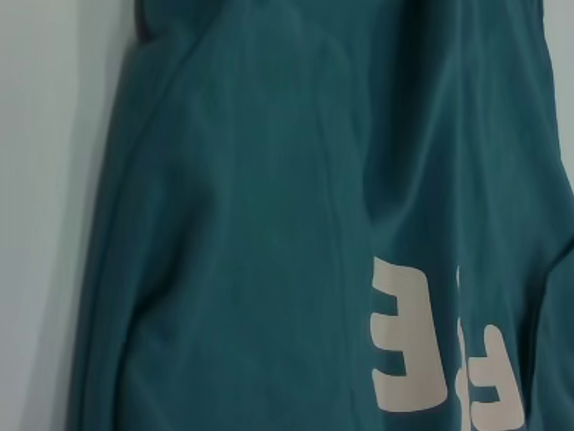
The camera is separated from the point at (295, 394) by 24.5 cm.
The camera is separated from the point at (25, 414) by 17.1 cm.
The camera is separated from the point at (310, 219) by 26.5 cm.
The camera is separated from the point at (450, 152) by 36.1 cm.
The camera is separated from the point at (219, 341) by 20.8 cm.
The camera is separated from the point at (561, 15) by 74.7 cm.
